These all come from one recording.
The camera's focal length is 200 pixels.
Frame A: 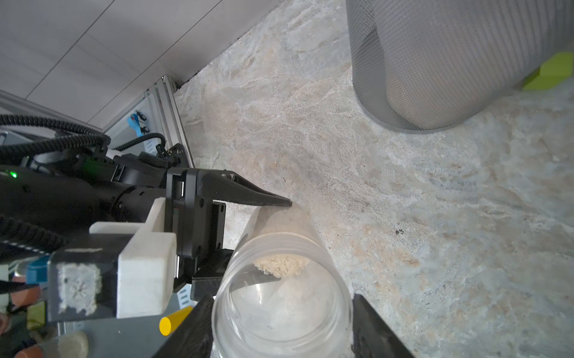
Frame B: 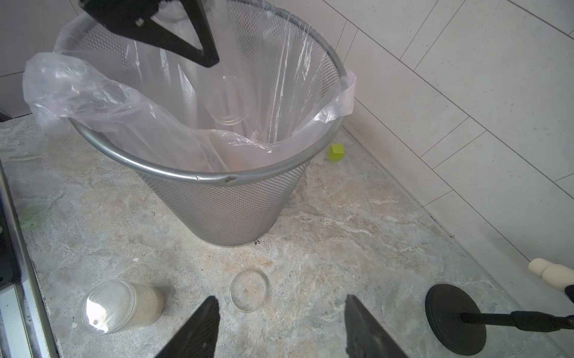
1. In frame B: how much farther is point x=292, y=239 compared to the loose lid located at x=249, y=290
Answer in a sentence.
With the loose lid located at x=249, y=290 set to zero depth, point x=292, y=239 sits at 2.2 inches.
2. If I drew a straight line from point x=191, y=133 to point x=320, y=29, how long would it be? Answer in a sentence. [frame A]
A string stretched from point x=191, y=133 to point x=320, y=29 would measure 14.7 inches.
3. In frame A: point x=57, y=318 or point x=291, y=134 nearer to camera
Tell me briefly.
Depth-wise, of point x=57, y=318 and point x=291, y=134, the nearer is point x=57, y=318.
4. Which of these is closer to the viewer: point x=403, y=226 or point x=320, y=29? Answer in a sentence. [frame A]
Of point x=403, y=226 and point x=320, y=29, the camera is closer to point x=403, y=226.
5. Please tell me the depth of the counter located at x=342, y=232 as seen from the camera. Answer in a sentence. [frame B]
In camera coordinates, the counter located at x=342, y=232 has a depth of 17.9 inches.
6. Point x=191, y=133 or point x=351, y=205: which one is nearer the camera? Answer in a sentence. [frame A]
Of point x=191, y=133 and point x=351, y=205, the lower depth value goes to point x=351, y=205.
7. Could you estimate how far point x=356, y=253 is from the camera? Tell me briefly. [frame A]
The picture puts point x=356, y=253 at a depth of 13.4 inches.
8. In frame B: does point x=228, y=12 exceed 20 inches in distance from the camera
no
